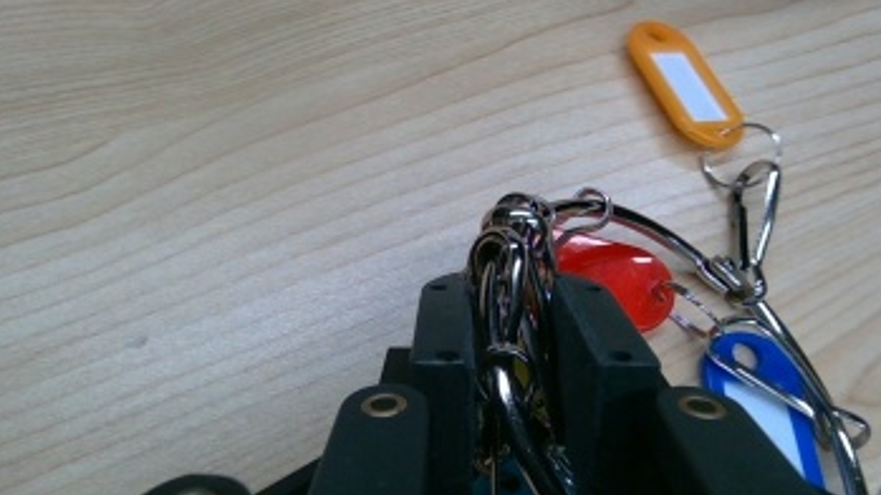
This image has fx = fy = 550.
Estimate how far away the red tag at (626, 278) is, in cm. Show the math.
Physical size ≈ 2.5 cm
Edges: (572, 237), (669, 310)
Size in pixels = √((669 - 572)² + (310 - 237)²) = 121 px
Depth = focal length · physical size / size in pixels = 550 · 2.5 / 121 = 11.4 cm
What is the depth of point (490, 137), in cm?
14.6
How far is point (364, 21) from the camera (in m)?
0.160
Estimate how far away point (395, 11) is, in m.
0.162
